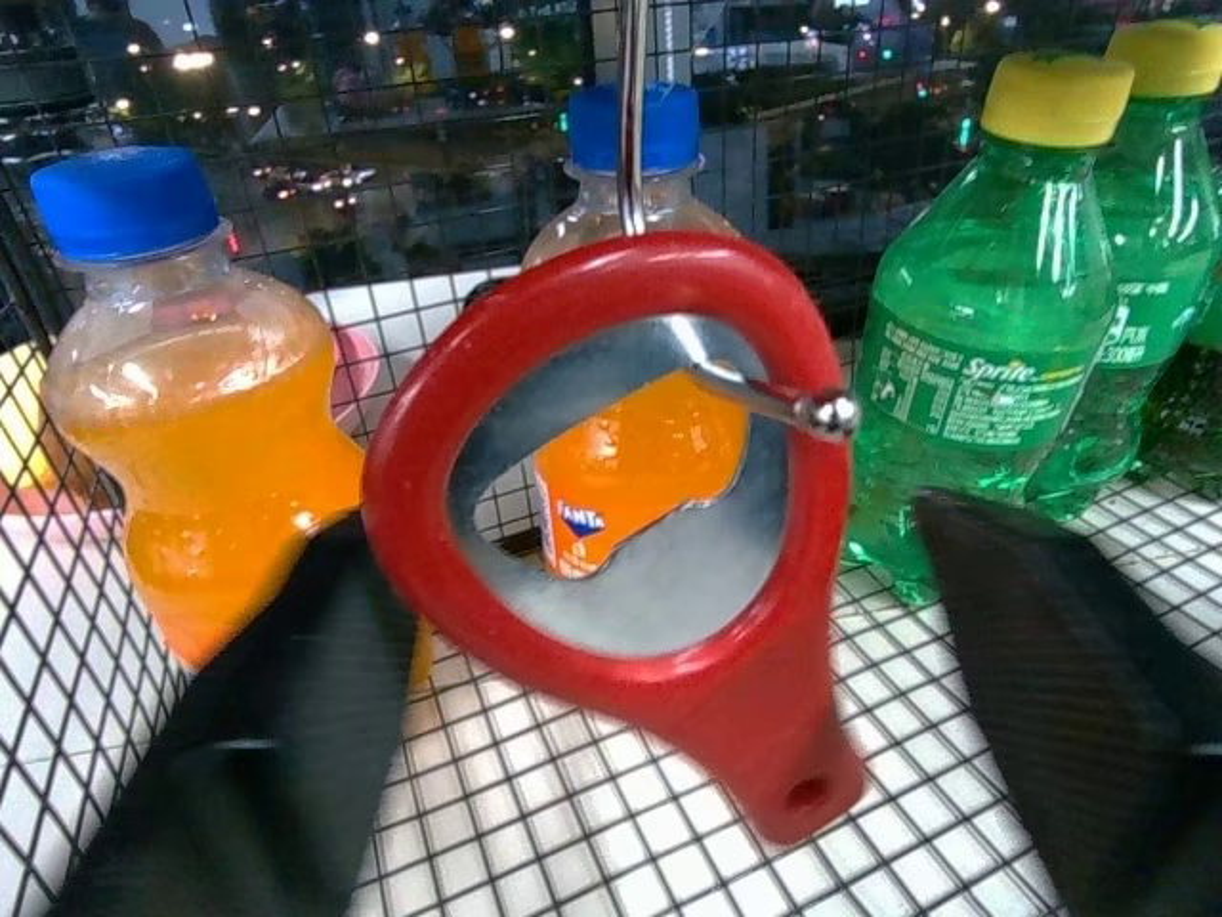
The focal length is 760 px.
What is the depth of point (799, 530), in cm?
8.0
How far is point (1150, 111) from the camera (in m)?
0.22
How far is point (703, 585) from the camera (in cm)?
8.9
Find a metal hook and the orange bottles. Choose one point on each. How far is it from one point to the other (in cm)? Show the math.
Metal hook: pixel (766, 390), depth ~ 7.3 cm
Orange bottles: pixel (189, 419), depth ~ 15.4 cm
Offset in the image plane ~ 10.2 cm
Depth offset = 15.4 - 7.3 = 8.1 cm
Straight-line distance = sqrt(offset in the image plane**2 + depth offset**2) = sqrt(10.2**2 + 8.1**2) = 13.0 cm
